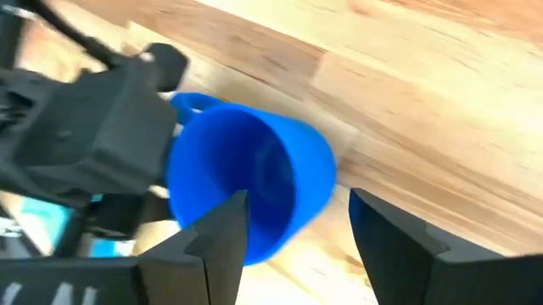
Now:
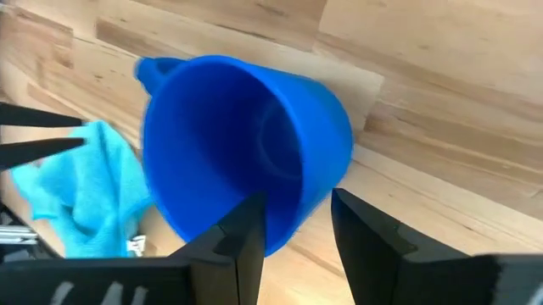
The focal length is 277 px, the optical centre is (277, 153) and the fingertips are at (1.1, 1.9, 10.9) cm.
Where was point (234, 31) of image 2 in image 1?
[241, 74]
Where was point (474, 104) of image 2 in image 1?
[422, 160]
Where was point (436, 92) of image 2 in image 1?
[395, 147]
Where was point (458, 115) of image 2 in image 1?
[411, 167]
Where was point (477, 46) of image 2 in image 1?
[427, 118]
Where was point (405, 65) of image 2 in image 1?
[375, 123]
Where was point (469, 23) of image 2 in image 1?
[423, 100]
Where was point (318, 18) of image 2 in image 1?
[311, 75]
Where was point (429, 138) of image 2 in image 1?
[388, 182]
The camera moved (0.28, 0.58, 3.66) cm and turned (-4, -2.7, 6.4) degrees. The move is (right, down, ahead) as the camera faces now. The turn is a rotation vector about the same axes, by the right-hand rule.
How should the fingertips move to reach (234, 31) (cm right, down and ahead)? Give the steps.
In image 1: (241, 74)
Lens distortion: small
With the camera's turn undone = (241, 74) rotated by (4, 2.7, -6.4) degrees = (244, 57)
Disparity in y = 57 - 31 = 26 px
Pixels from centre = 57 - 153 = -96 px
Depth = (focal length × move down - pixels from centre × move ahead) / disparity = (277 × 0.58 - (-96) × 3.66) / 26 = (160.66 - (-351.36)) / 26 = 512.02 / 26 = 19.7 cm
Right of the camera = (x - centre x) × depth / focal length = (234 - 277) × 19.7 / 277 = -3.1 cm
Down from the camera = (y - centre y) × depth / focal length = (31 - 153) × 19.7 / 277 = -8.7 cm
Offset = (right, down, depth) - fingertips = (-3.1, -8.7, 19.7) - (1.1, 1.9, 10.9) = (-4.2, -10.6, 8.8) cm
If I closed now, would that point be between the fingertips? no
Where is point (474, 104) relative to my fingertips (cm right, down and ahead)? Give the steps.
In image 1: (422, 160)
Lens distortion: small
With the camera's turn undone = (422, 160) rotated by (4, 2.7, -6.4) degrees = (438, 123)
Disparity in x = 438 - 474 = -36 px
Pixels from centre = 438 - 277 = 161 px
Depth = (focal length × move right - pixels from centre × move ahead) / disparity = (277 × 0.28 - 161 × 3.66) / (-36) = (77.56 - 589.26) / (-36) = -511.7 / (-36) = 14.2 cm
Right of the camera = (x - centre x) × depth / focal length = (474 - 277) × 14.2 / 277 = 10.1 cm
Down from the camera = (y - centre y) × depth / focal length = (104 - 153) × 14.2 / 277 = -2.5 cm
Offset = (right, down, depth) - fingertips = (10.1, -2.5, 14.2) - (1.1, 1.9, 10.9) = (9.0, -4.4, 3.3) cm
If I closed now, would that point be between the fingertips? no
